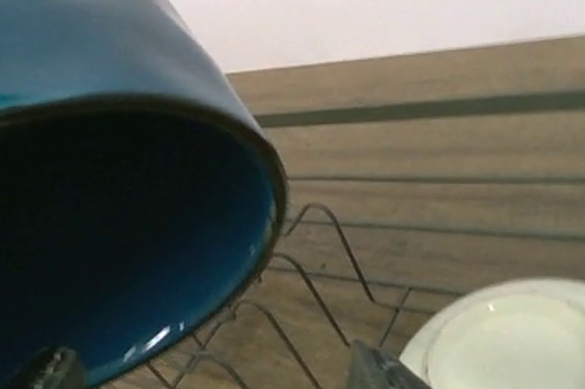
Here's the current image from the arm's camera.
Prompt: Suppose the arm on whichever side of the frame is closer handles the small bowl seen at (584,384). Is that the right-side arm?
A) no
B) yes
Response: B

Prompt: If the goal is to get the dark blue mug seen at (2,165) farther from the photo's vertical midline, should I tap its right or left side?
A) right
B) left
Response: A

